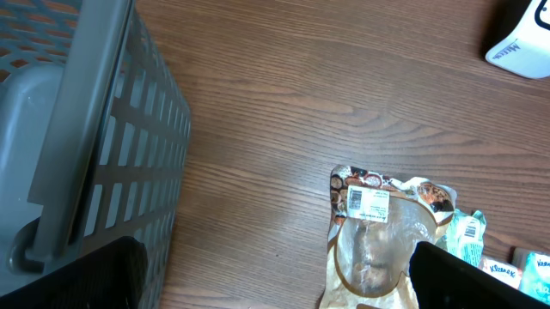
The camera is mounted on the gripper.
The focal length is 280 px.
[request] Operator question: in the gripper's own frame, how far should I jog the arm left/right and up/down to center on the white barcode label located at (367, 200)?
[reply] right 4.4 inches, then down 5.0 inches
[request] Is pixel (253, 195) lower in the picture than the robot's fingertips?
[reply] no
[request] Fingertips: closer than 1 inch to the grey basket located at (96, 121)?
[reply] no
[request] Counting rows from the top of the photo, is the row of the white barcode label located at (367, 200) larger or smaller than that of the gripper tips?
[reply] smaller
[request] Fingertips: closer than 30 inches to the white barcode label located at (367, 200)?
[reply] yes
